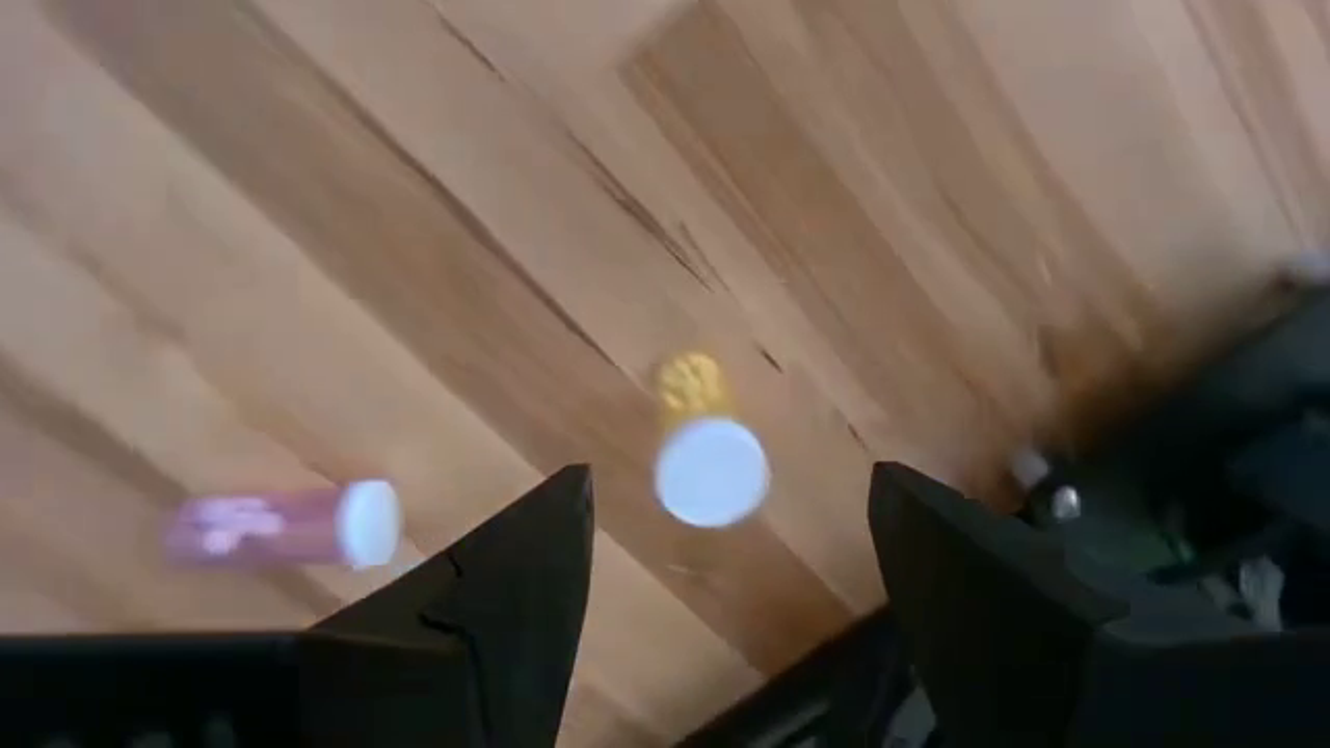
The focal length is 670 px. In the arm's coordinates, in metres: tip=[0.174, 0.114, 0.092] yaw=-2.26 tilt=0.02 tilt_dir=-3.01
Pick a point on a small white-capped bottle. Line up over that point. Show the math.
Small white-capped bottle: pixel (709, 466)
Going straight down, the gripper lands at: (704, 306)
Gap right in the picture ≈ -0.003 m
Gap up in the picture ≈ -0.020 m
Picture right, in the arm's axes = (cos(yaw), sin(yaw)) = (cos(-2.26), sin(-2.26)) = (-0.636, -0.772)
Picture up, in the arm's axes = (-sin(yaw), cos(yaw)) = (0.772, -0.636)
Move = gap right * picture right + gap up * picture up = -0.003 * (-0.636, -0.772) + (-0.020) * (0.772, -0.636) = (-0.014, 0.015) m
Goal = tip + move = (0.174, 0.114) + (-0.014, 0.015) = (0.160, 0.129) m
Length of the move = sqrt((-0.014)^2 + 0.015^2) = 0.021 m
Lined up to begin with (within 0.02 m)? 0.021 >= 0.02, so no
